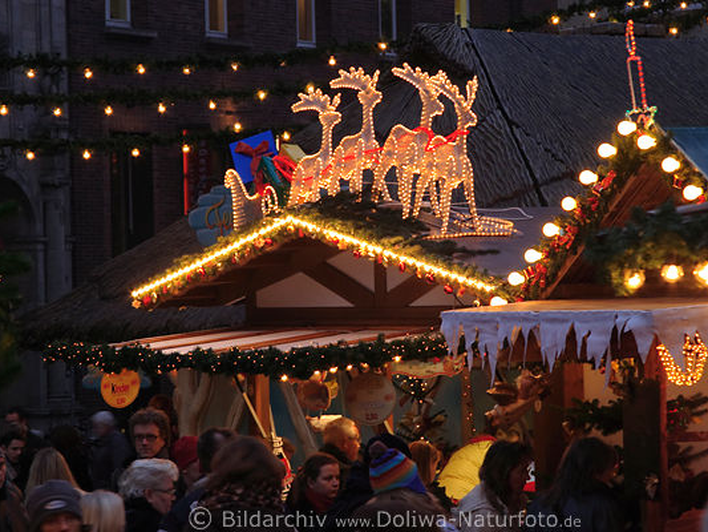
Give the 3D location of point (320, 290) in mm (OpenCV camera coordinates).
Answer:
(-325, 241, 22851)

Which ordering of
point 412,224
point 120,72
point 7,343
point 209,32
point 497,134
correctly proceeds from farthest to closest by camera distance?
point 209,32 → point 120,72 → point 497,134 → point 412,224 → point 7,343

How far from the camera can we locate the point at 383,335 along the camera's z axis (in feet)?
63.8

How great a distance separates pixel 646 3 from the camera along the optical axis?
34219 mm

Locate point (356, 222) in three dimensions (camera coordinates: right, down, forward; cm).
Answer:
(2, -38, 2034)

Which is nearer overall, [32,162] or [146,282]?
[146,282]

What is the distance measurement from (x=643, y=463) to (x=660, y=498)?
0.78 ft

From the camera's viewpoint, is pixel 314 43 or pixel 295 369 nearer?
pixel 295 369

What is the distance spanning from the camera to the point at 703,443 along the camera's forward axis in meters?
15.7

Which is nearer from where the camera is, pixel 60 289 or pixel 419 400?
pixel 419 400

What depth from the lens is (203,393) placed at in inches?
873

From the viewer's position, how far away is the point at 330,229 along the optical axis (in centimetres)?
2005

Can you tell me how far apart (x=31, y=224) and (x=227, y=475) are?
26.8 m

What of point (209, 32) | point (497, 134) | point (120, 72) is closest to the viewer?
point (497, 134)

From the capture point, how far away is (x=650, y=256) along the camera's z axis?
477 inches

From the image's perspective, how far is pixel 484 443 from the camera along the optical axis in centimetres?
1888

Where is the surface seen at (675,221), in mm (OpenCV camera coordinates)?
(1615, -224, 11707)

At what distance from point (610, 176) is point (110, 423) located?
562 cm

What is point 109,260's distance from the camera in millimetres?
37261

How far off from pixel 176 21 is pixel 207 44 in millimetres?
876

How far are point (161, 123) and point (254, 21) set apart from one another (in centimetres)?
303

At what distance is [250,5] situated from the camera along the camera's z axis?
41245mm

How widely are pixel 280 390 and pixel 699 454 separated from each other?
7734 millimetres
